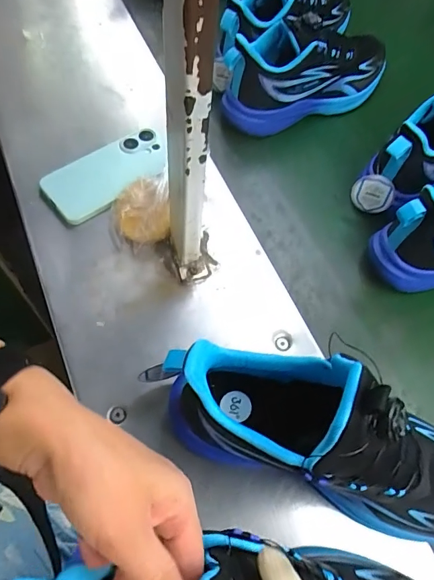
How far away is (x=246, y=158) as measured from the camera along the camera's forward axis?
0.583 meters

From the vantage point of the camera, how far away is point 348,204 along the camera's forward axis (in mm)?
567

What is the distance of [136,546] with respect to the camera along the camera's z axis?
0.209 meters

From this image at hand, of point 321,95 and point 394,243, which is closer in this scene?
point 394,243

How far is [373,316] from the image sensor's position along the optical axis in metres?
0.492

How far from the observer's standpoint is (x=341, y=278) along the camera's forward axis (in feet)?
1.663

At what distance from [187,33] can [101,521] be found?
261 millimetres

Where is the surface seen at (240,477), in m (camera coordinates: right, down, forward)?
(0.020, 0.164, 0.380)

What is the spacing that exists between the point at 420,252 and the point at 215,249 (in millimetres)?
219

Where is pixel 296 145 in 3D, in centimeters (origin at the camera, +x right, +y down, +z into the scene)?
(11.0, -20.0, 60.1)

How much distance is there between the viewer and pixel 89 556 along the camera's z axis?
248 millimetres

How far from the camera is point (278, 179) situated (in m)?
0.567

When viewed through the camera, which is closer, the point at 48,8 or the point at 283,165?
the point at 283,165

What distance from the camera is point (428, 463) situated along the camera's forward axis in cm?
32.7

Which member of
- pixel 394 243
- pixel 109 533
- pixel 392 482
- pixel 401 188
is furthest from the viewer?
pixel 401 188

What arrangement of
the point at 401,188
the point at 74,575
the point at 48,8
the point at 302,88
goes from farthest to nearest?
the point at 48,8 → the point at 302,88 → the point at 401,188 → the point at 74,575

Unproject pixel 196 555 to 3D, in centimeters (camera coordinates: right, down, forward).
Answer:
(-1.2, 14.9, 24.4)

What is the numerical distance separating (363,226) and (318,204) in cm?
6.4

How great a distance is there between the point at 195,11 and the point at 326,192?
369 millimetres

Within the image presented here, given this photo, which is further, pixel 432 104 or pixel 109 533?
pixel 432 104

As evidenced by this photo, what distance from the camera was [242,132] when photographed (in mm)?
604

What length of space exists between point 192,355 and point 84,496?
0.383 ft

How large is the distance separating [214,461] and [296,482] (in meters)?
0.074
